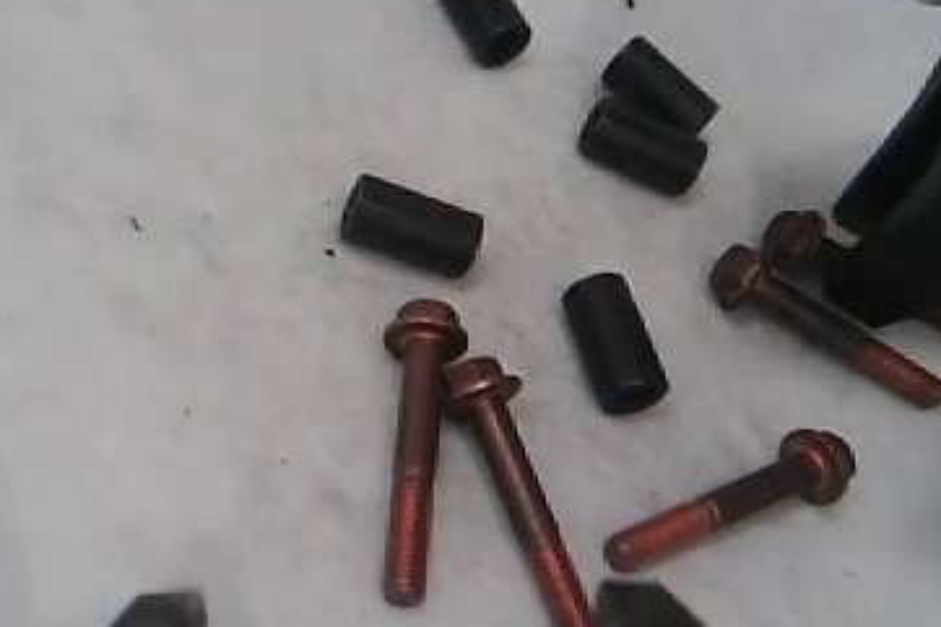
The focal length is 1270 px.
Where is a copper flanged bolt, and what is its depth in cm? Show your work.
Location: (427, 334)
Endpoints: (425, 300), (425, 597)
Apparent span = 597 - 300 = 297 px
True span ≈ 7.2 cm
Depth = focal length · true span / apparent span = 1270 · 7.2 / 297 = 30.8 cm
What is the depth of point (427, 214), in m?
0.326
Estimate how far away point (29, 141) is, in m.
0.315
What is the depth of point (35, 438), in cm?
27.2
